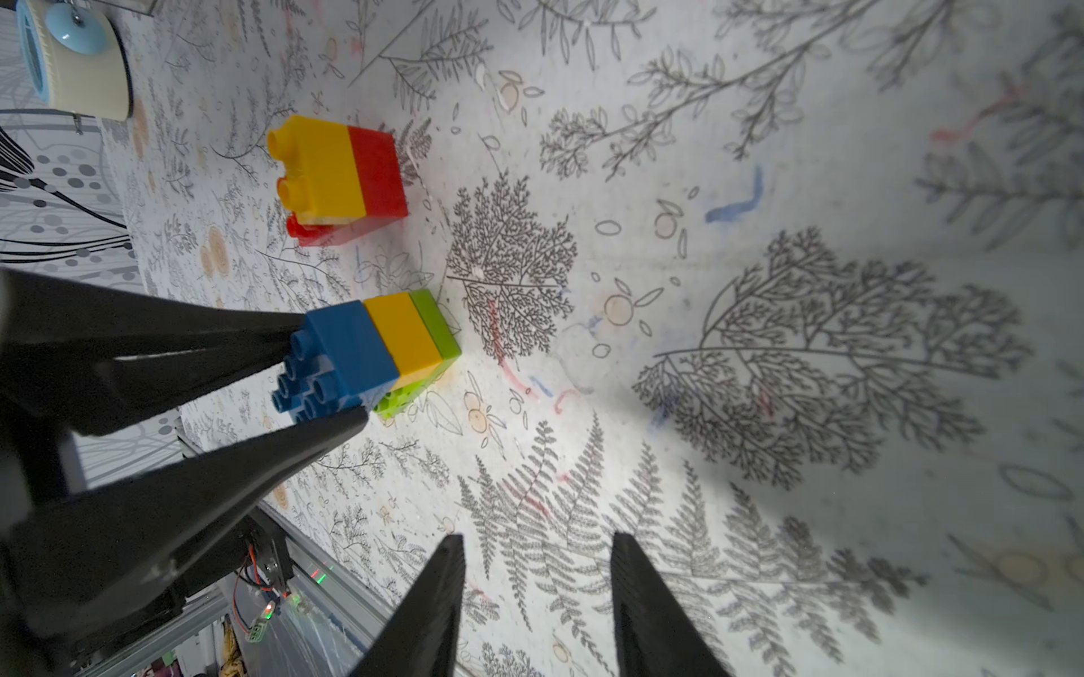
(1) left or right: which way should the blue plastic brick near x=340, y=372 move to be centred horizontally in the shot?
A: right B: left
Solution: A: right
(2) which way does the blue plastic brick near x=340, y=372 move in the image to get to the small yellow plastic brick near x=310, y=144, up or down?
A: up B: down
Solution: A: up
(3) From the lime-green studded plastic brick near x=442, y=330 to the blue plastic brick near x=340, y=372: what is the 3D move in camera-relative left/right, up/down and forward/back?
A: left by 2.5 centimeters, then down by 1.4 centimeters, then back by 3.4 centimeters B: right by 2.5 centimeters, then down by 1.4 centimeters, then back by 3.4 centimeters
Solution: A: left by 2.5 centimeters, then down by 1.4 centimeters, then back by 3.4 centimeters
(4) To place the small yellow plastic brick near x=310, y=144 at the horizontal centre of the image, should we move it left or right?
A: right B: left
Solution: A: right
